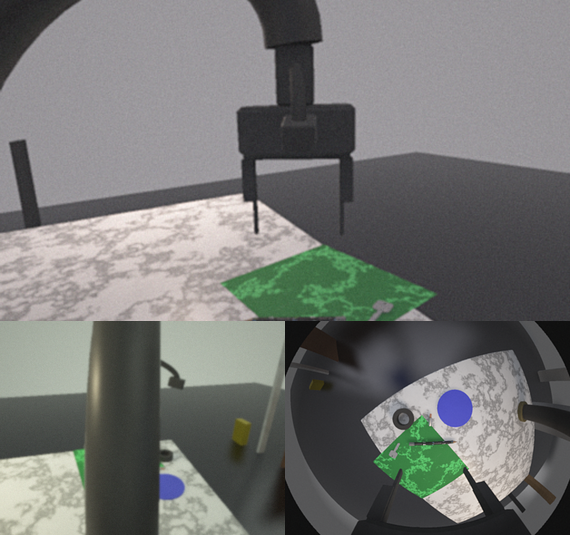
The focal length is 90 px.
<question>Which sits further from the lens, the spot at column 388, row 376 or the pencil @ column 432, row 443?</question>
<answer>In this photo, of the pencil @ column 432, row 443 and the spot at column 388, row 376, the more distant one is the spot at column 388, row 376.</answer>
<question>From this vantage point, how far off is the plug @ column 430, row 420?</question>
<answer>The depth at the plug @ column 430, row 420 is 24.0cm.</answer>
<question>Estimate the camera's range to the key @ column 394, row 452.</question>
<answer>The camera sees the key @ column 394, row 452 at a depth of 26.2cm.</answer>
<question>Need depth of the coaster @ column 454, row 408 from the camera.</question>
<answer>The camera's distance to the coaster @ column 454, row 408 comes out to 24.2cm.</answer>
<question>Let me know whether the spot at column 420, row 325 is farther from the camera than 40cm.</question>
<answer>yes</answer>
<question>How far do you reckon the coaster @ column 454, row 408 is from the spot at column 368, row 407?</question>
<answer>The distance of the coaster @ column 454, row 408 from the spot at column 368, row 407 is about 104.9cm.</answer>
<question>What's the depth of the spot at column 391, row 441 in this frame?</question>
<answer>The spot at column 391, row 441 is at a depth of 25.9cm.</answer>
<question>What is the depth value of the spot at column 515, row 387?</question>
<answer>Along the camera's viewing axis, the spot at column 515, row 387 is 23.5cm out.</answer>
